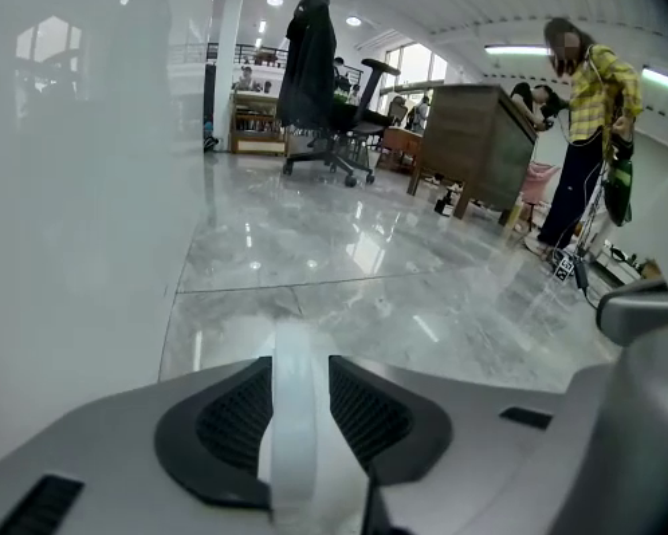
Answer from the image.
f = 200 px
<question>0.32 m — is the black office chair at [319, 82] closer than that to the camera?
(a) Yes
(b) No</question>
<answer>b</answer>
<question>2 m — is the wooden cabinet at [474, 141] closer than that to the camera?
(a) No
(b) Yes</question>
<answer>b</answer>
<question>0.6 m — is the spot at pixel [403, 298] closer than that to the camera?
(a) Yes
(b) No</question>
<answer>a</answer>
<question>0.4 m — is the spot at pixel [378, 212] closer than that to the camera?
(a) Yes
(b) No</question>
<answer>b</answer>
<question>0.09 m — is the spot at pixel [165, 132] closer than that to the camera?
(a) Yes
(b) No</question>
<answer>b</answer>
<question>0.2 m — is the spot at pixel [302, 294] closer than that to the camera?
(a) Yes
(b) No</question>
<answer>b</answer>
